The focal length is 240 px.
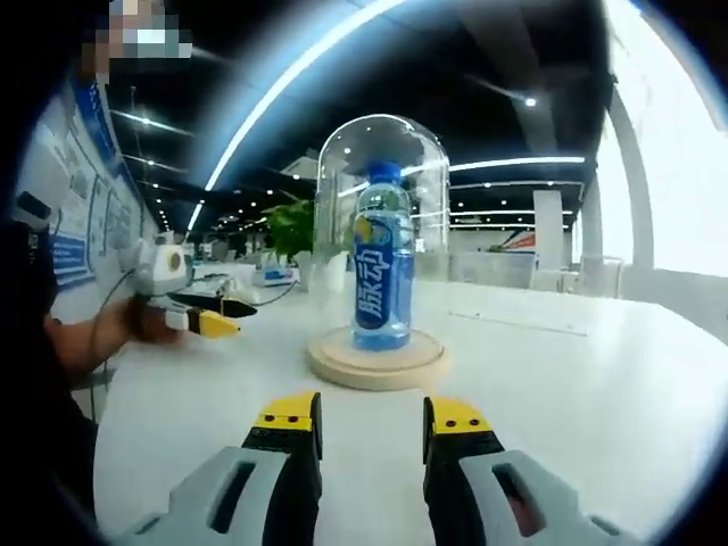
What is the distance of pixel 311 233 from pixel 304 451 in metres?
0.65

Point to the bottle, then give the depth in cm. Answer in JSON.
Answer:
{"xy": [381, 273], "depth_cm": 24.4}

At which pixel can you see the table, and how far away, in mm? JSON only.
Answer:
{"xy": [569, 375], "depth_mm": 179}

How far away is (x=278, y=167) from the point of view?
12.748 ft

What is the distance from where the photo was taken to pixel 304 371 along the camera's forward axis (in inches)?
8.95

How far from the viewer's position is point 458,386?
0.20 meters

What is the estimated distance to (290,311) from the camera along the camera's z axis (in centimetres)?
49.5

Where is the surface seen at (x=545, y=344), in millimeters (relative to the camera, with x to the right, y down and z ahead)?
(253, 95, 281)

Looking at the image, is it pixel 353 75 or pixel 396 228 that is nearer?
pixel 396 228

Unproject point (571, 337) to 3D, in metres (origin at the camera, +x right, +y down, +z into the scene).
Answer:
(0.329, 0.096, 0.293)

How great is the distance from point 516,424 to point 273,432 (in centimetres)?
16.1

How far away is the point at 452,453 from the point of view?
6.0cm

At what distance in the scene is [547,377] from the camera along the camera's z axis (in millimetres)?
189

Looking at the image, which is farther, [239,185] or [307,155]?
[239,185]

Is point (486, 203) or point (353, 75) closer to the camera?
point (353, 75)

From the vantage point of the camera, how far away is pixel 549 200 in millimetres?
3797

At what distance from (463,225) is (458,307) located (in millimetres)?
4680

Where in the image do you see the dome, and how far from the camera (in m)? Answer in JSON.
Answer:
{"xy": [381, 158], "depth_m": 0.236}

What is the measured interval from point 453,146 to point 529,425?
3980 millimetres

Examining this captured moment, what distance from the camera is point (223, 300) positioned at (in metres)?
0.30
